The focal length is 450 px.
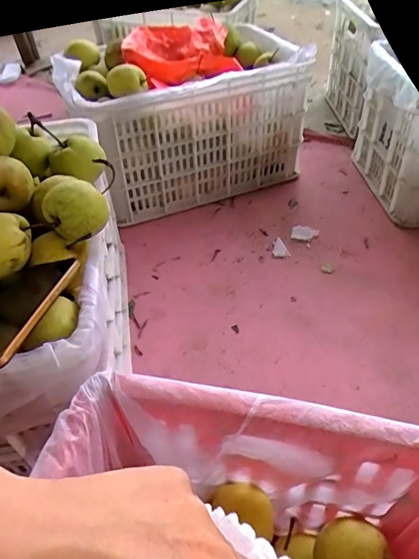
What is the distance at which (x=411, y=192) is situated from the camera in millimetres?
933

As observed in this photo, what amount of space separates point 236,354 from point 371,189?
58.6cm

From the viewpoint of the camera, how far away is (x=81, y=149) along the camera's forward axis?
0.595 metres

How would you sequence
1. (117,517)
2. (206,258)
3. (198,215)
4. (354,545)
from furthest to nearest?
(198,215), (206,258), (354,545), (117,517)

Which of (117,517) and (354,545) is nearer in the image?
(117,517)

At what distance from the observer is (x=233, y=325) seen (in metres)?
0.809

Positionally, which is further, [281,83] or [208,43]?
[208,43]

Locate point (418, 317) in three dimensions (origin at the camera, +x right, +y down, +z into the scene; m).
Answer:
(0.371, 0.068, 0.798)

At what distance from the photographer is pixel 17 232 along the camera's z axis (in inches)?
20.41

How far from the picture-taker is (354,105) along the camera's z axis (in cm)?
124.4

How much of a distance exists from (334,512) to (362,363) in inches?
12.22

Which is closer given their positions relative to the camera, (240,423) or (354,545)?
(240,423)

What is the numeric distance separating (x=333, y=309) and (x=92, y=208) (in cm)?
49.4

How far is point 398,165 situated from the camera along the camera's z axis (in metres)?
0.966

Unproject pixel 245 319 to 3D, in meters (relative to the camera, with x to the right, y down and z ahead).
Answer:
(0.066, 0.073, 0.817)

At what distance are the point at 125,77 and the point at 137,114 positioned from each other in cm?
7.3

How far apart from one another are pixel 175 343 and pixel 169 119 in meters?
0.456

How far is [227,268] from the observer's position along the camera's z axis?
919 mm

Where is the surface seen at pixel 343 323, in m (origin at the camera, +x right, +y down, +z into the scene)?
(0.238, 0.079, 0.795)

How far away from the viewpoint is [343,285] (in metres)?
0.868

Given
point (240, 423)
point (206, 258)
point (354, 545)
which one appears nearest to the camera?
point (240, 423)

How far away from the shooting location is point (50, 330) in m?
0.459

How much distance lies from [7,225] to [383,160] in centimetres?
83.2
